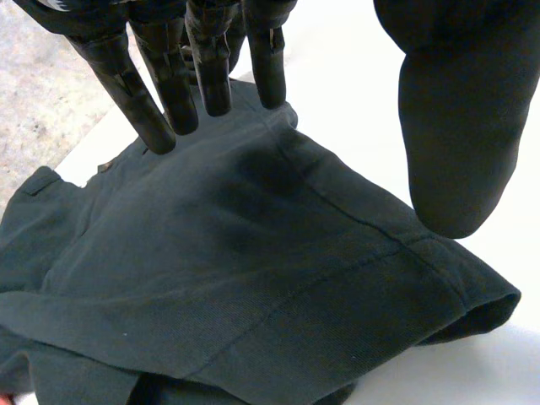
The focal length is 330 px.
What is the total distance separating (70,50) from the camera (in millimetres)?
712

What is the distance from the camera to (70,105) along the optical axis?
0.71m

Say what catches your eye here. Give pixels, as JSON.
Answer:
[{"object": "shirt", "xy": [254, 279]}]

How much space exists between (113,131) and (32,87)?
21.2cm

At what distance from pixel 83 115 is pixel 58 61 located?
11.5cm

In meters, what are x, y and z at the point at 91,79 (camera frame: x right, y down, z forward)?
(-0.407, -0.286, 0.746)

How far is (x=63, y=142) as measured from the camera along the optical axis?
706mm

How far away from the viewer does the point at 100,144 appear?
0.61 m

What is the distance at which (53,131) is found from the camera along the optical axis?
0.69 m

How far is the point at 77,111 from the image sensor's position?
2.379 ft

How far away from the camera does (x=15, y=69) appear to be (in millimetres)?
639

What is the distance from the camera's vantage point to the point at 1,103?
625mm

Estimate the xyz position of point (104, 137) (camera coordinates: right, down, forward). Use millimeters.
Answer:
(-319, -131, 630)
